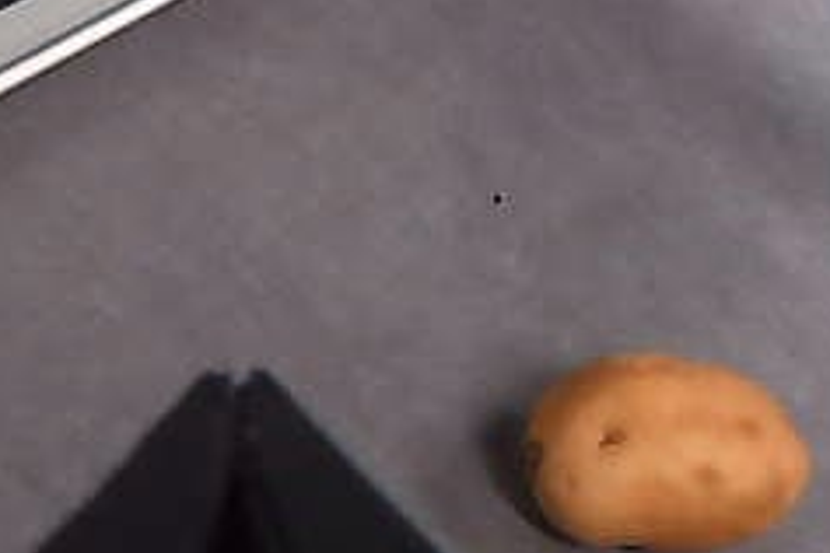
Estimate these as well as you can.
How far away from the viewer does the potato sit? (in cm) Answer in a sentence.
The camera is separated from the potato by 50.3cm.
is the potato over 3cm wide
yes
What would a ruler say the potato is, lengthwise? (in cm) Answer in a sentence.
Measured along its longest side, the potato is about 9.1cm.
